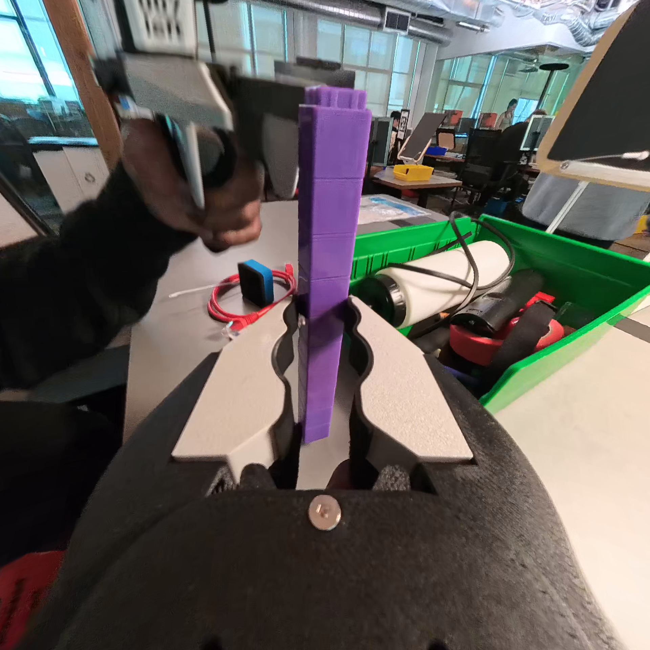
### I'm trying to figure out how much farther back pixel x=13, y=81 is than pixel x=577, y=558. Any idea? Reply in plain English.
Approximately 315.0 centimetres.

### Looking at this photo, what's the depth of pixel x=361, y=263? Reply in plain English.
Roughly 32.4 centimetres from the viewpoint.

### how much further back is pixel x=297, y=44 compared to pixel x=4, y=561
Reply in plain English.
Depth difference is 482.7 centimetres.

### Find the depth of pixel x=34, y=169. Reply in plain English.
Roughly 320.9 centimetres.

